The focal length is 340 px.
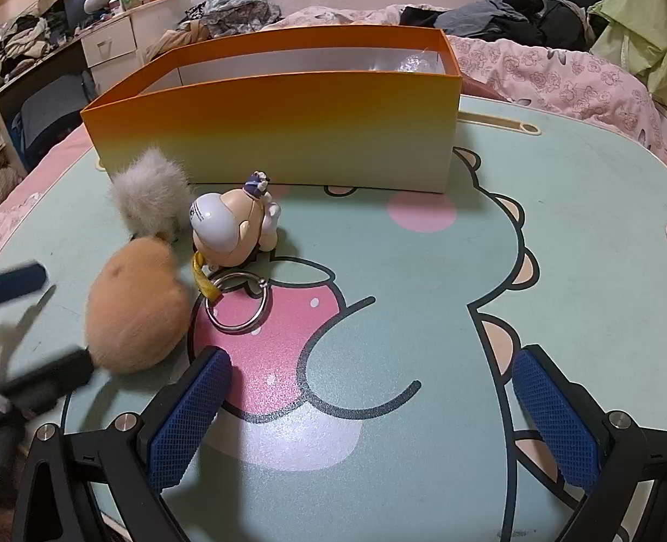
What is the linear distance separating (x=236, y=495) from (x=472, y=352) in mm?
95

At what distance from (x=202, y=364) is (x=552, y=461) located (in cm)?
11.7

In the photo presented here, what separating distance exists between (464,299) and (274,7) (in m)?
1.459

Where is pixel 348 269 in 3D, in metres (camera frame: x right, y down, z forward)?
(0.006, -0.001, 0.139)

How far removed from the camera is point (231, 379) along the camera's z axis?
11.1 centimetres

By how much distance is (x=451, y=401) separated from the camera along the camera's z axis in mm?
100

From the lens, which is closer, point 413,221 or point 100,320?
point 100,320

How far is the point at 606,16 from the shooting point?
477 mm

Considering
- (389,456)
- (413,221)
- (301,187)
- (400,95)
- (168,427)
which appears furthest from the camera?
(301,187)

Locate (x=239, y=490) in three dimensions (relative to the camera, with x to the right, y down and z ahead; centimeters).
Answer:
(-3.2, 7.0, 8.7)

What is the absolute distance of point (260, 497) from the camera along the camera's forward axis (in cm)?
8.6

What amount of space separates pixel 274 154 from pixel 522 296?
0.136 metres

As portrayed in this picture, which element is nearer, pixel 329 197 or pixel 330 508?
pixel 330 508

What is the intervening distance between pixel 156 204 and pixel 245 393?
9.1cm

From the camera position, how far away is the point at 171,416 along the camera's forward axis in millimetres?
72

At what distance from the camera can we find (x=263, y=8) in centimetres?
100.8

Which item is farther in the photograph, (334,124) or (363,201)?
(363,201)

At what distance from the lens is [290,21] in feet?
2.474

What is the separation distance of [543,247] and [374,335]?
0.093m

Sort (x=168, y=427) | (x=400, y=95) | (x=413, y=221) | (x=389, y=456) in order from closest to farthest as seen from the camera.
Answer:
(x=168, y=427)
(x=389, y=456)
(x=400, y=95)
(x=413, y=221)

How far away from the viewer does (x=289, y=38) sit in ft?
0.704

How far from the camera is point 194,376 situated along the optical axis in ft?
0.290

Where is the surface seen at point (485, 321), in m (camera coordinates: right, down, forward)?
(0.057, 0.020, 0.117)
